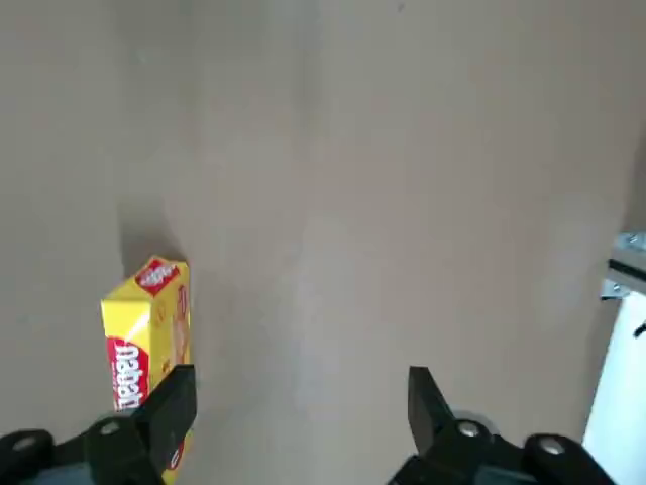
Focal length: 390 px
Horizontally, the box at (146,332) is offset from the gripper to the left.
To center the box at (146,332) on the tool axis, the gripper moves 13 cm to the left and 3 cm down.
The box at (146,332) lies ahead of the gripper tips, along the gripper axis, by 13 cm.
